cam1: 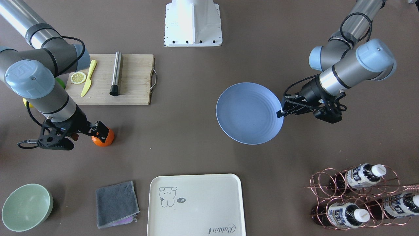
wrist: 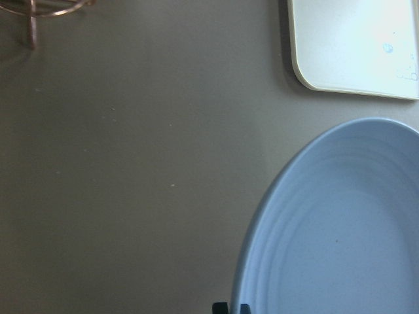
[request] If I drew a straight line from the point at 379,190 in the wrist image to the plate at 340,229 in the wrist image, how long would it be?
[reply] 43 mm
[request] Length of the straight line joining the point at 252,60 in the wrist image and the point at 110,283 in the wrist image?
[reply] 259 mm
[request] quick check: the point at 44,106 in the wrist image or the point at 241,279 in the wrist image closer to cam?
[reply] the point at 241,279 in the wrist image
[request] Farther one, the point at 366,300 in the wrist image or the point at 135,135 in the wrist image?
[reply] the point at 135,135 in the wrist image
